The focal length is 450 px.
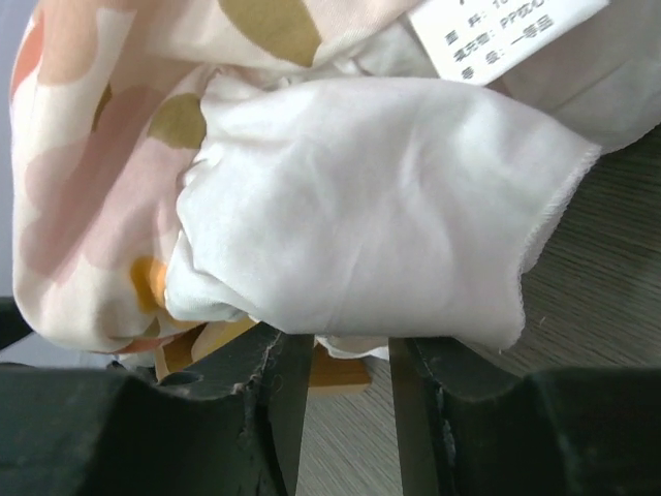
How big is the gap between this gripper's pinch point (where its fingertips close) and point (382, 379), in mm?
104

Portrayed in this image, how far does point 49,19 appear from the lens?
0.329 ft

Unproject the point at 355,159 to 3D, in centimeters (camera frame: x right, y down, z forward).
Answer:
(0.5, -1.8, 9.3)

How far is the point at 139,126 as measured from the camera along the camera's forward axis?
0.12 metres

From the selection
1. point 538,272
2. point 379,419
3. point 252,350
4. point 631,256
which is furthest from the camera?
point 379,419

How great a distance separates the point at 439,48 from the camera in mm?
92

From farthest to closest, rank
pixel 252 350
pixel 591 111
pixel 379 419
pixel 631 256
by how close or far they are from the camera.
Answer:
pixel 379 419 → pixel 631 256 → pixel 591 111 → pixel 252 350

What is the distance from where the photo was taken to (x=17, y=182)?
11.6cm

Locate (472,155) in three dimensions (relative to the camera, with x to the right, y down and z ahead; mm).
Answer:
(30, -19, 91)

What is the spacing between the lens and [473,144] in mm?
91

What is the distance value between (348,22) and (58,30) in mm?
62

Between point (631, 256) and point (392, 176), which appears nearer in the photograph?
point (392, 176)

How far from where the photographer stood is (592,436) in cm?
3.0

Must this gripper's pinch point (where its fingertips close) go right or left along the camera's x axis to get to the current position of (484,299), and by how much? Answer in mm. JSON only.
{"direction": "right", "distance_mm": 27}

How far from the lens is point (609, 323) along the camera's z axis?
0.525 feet

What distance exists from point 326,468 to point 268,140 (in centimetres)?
22.0

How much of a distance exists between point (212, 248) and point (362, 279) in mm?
34

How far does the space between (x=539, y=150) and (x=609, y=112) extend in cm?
4.2

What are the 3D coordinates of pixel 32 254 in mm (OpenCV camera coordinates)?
(-79, 2, 122)

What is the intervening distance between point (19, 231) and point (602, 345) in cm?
19.1

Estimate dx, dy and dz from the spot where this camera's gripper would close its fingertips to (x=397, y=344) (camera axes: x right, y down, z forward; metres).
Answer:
(0.009, 0.005, -0.046)

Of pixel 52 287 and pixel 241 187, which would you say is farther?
pixel 52 287

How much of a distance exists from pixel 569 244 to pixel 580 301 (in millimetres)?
24

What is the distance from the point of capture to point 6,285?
0.57 metres

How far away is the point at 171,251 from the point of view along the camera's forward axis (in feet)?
0.40

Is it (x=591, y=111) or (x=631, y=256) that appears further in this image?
(x=631, y=256)

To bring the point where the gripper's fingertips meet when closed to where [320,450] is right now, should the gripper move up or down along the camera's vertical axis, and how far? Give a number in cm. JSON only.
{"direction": "down", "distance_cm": 10.3}
